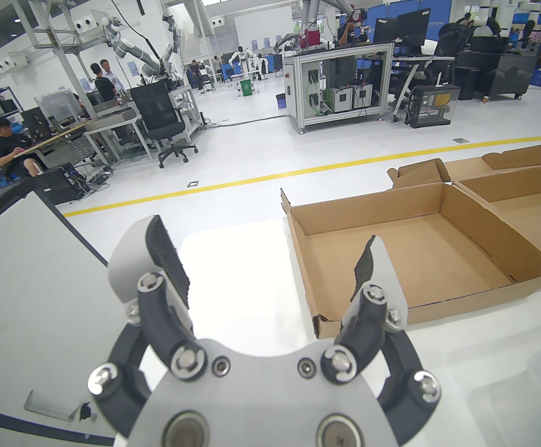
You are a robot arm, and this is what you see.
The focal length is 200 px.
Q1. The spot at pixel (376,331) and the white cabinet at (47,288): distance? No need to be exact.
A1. 54 cm

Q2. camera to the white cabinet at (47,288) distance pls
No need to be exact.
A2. 36 cm

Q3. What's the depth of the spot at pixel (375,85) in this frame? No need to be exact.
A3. 284 cm

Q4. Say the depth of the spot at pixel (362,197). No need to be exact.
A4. 40 cm

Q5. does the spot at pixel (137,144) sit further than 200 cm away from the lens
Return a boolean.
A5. true

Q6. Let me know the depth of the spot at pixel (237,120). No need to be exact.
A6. 402 cm

